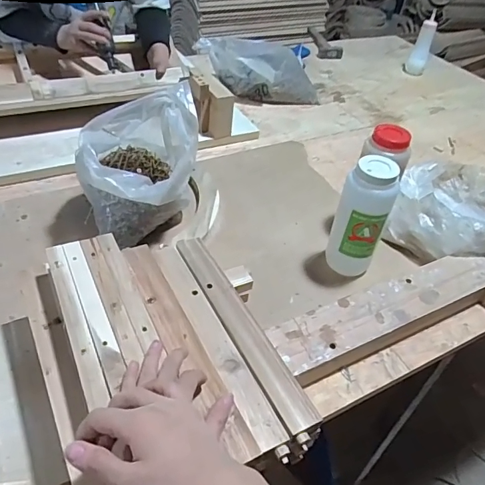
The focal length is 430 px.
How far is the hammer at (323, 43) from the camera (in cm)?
165.8
